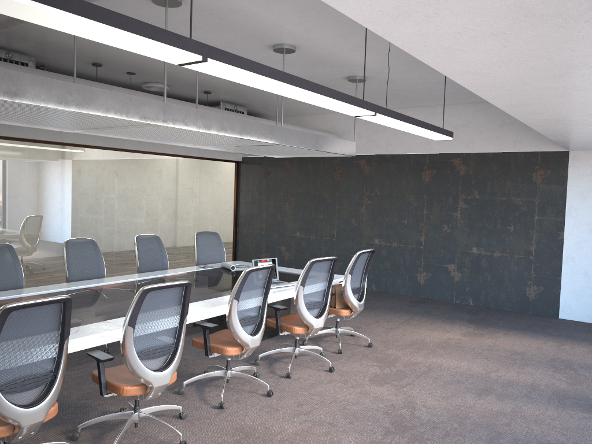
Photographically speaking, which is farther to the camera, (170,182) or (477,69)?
(170,182)

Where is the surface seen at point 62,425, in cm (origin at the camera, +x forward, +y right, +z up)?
(378, -172, -150)

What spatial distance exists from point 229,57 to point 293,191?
25.6ft

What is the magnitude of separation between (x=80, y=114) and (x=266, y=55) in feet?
8.76

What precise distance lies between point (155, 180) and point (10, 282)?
4.72 meters

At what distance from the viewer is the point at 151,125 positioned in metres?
4.38

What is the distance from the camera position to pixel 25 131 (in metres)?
7.52

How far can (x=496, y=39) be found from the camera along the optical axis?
2467 millimetres

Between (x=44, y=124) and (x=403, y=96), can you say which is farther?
(x=403, y=96)

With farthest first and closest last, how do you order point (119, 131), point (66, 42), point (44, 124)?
point (66, 42) > point (119, 131) > point (44, 124)

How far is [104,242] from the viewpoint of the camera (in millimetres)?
8859

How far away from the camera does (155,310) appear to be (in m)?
3.44

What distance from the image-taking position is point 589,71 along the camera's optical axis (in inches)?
119

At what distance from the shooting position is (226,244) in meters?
11.4

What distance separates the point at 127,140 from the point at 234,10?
5.08 metres

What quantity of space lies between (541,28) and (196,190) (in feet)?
29.0

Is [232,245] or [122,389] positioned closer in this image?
[122,389]

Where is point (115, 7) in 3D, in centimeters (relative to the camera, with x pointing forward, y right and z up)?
(453, -159, 189)

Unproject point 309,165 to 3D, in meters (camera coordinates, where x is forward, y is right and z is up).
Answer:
(10.40, 0.26, 1.16)

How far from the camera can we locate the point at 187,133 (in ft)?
16.5

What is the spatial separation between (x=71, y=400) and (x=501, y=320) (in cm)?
590

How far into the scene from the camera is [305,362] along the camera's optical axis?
17.7ft

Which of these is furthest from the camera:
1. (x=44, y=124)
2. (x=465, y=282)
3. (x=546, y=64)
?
(x=465, y=282)
